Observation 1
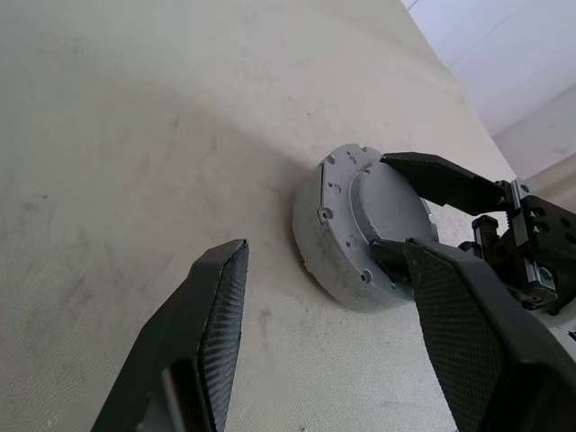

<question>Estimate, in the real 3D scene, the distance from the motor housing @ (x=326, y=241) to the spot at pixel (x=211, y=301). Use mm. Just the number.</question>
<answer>105</answer>
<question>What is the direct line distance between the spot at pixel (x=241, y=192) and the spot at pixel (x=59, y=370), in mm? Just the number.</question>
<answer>112</answer>
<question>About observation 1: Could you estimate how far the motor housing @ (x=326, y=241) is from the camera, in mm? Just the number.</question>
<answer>169</answer>
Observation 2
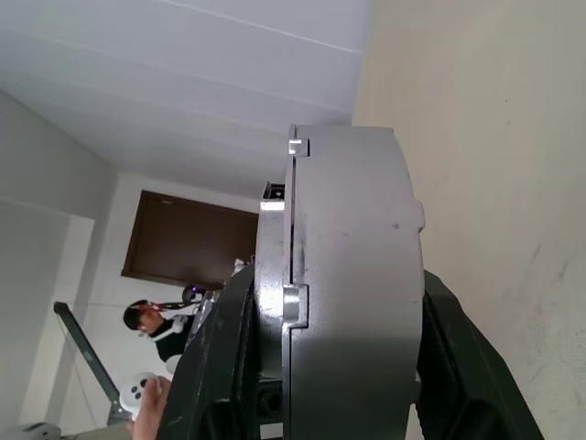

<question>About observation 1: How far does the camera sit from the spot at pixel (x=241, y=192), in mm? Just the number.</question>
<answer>189</answer>
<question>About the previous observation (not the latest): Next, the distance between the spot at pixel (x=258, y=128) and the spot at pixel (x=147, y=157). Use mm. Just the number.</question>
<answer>83</answer>
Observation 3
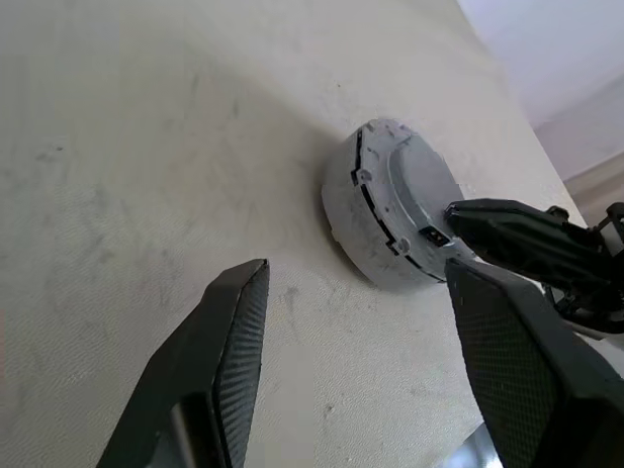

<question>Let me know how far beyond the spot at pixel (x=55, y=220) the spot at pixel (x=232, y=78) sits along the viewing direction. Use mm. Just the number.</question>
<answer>82</answer>
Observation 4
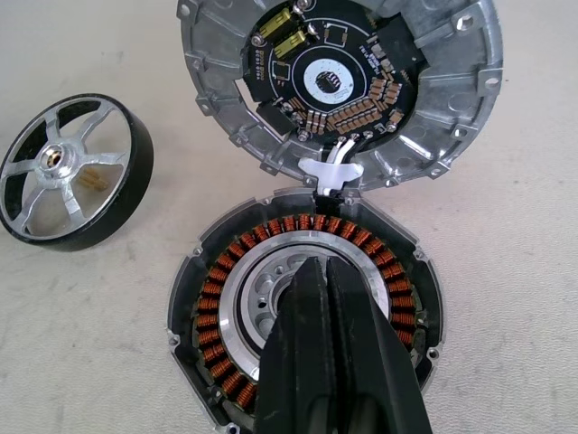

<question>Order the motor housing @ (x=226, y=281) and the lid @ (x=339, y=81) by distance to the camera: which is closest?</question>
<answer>lid</answer>
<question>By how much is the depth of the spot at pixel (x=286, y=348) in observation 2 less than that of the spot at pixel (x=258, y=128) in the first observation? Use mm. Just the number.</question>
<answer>158</answer>
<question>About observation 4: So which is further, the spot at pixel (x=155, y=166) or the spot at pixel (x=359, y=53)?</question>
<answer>spot at pixel (x=155, y=166)</answer>
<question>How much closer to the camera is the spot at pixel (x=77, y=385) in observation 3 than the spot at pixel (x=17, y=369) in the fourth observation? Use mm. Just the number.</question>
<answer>41</answer>
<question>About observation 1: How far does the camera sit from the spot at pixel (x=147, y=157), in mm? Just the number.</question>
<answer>161</answer>
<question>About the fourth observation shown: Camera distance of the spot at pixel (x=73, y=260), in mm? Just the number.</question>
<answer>174</answer>
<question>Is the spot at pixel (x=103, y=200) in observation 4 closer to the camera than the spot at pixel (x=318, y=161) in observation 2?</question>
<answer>nope</answer>
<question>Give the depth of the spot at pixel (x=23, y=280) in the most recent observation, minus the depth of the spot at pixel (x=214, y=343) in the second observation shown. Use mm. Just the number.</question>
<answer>106</answer>
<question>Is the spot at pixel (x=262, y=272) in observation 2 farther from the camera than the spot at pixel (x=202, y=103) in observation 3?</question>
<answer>nope</answer>
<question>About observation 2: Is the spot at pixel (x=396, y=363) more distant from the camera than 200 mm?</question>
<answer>nope</answer>
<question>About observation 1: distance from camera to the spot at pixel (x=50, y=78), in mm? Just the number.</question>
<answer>150</answer>
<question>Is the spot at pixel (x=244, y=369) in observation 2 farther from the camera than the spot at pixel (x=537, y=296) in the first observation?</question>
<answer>nope</answer>
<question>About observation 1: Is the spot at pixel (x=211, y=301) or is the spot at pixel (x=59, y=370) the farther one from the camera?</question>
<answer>spot at pixel (x=59, y=370)</answer>
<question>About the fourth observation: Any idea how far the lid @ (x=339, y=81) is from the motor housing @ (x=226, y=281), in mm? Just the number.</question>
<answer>79</answer>
